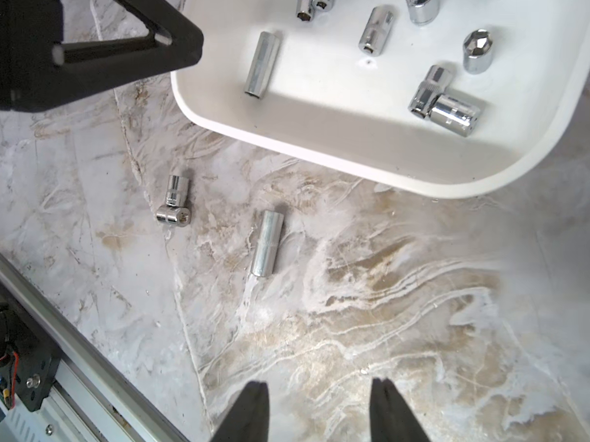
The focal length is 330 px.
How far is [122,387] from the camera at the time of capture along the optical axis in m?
0.34

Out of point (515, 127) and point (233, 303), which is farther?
point (233, 303)

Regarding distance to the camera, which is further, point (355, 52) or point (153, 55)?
point (355, 52)

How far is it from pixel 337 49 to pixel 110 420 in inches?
15.16

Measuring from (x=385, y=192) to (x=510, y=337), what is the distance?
0.370ft

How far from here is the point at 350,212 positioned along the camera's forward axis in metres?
0.24

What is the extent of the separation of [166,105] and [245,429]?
0.33 metres

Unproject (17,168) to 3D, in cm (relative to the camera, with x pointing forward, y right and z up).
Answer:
(46.7, -36.7, 6.7)

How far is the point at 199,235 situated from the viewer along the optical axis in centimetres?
30.8

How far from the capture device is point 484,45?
185 millimetres

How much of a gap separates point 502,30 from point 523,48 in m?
0.02

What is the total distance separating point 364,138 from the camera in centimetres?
23.6

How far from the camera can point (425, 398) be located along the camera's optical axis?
0.21 metres

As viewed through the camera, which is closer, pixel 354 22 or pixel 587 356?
pixel 587 356

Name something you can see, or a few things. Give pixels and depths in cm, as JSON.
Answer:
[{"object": "paired short sockets", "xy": [173, 207], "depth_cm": 31.0}, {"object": "long socket", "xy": [267, 244], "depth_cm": 27.1}]

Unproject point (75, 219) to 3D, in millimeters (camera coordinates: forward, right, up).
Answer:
(398, -249, 2)

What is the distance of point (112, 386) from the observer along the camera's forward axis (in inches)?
13.75

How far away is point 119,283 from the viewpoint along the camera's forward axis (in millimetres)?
354
